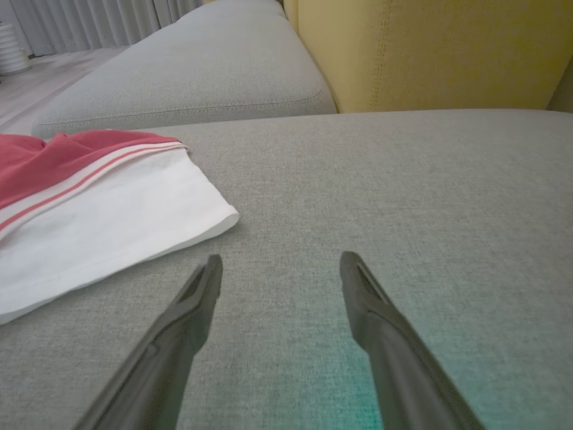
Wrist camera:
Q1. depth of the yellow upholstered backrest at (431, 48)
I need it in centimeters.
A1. about 40.2 cm

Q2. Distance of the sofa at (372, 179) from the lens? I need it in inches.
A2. about 8.0 in

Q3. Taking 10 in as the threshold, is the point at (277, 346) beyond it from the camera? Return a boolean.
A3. false

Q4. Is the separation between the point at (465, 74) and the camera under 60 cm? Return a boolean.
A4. true

